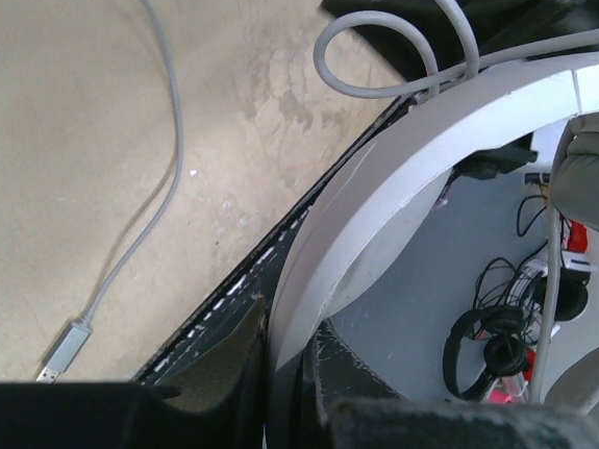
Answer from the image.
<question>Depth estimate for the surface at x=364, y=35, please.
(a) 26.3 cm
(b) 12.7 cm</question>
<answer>a</answer>
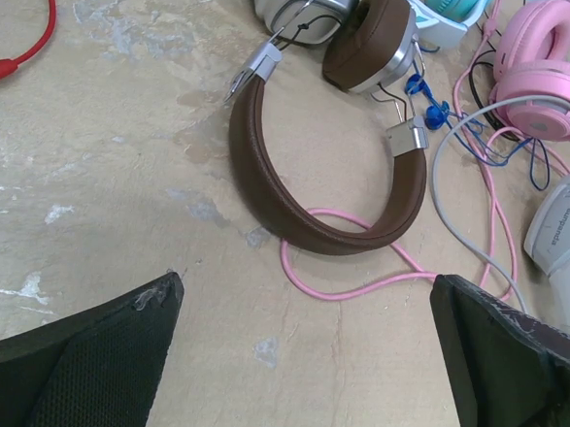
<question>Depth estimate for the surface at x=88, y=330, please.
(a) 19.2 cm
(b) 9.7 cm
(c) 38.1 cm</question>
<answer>b</answer>
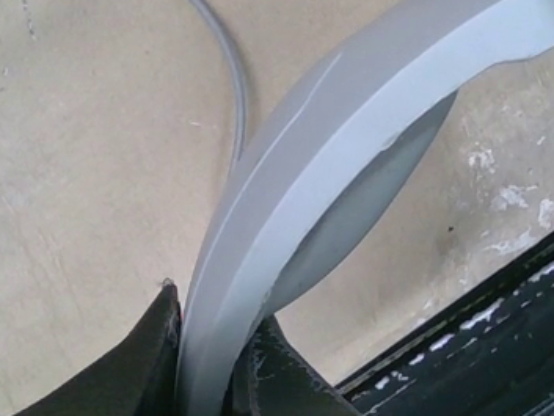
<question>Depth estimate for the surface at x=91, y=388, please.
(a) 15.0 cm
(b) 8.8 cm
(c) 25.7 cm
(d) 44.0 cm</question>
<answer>b</answer>
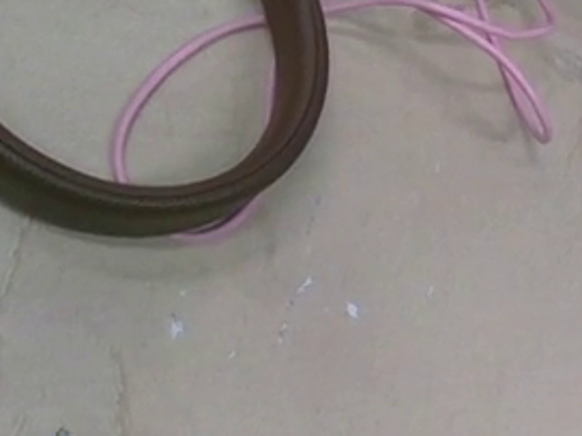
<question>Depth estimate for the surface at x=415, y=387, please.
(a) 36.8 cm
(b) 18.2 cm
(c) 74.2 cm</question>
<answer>a</answer>
